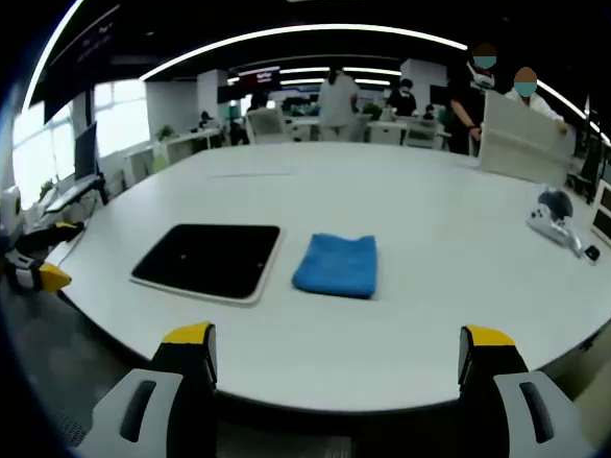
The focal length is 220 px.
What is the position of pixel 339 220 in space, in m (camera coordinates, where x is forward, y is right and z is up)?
(0.381, 0.059, 0.015)

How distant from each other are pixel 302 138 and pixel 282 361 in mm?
2744

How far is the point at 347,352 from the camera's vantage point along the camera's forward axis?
175 mm

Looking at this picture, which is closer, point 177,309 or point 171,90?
point 177,309

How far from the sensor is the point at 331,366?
0.537 ft

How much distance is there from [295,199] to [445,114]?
4.115 m

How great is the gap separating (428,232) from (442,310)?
16.9 cm

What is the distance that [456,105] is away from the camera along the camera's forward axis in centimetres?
102.6

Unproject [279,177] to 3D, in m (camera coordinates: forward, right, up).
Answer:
(0.606, -0.073, 0.143)

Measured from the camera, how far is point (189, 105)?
5407mm

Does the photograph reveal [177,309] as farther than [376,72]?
No

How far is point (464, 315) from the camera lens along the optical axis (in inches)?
7.21

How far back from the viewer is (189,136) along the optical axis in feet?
11.365

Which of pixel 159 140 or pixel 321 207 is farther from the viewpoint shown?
pixel 159 140

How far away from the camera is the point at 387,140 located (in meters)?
2.713

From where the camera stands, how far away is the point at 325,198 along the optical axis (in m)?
0.463

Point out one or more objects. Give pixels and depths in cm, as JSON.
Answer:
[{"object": "bench", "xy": [450, 287], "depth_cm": 22.3}]

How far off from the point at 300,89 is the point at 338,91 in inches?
182.96
